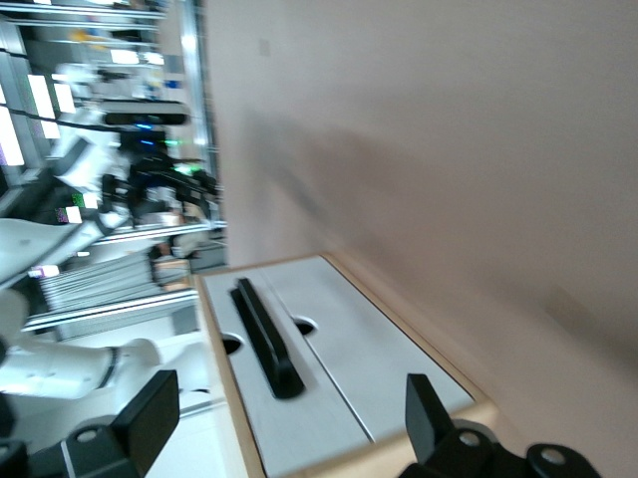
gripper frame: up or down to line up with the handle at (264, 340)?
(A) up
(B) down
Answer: B
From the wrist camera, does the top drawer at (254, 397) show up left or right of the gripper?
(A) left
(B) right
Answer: A
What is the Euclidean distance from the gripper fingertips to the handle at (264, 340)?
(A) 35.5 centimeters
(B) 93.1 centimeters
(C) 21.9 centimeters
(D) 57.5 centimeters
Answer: C
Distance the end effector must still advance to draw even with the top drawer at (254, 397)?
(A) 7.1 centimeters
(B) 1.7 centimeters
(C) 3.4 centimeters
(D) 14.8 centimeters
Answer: D
